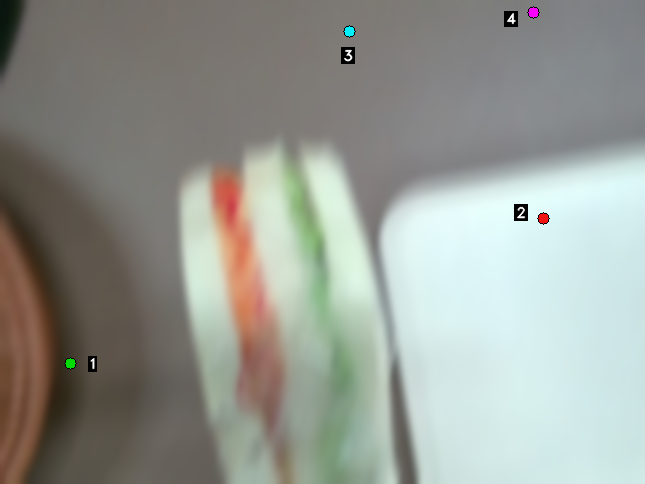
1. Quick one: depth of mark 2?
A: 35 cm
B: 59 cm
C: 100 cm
A
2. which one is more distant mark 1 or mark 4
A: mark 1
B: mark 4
A
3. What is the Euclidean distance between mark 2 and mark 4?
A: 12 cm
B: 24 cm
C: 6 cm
A
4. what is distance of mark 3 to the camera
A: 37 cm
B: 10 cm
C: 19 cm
A
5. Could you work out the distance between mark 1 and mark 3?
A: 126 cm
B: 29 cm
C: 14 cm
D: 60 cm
B
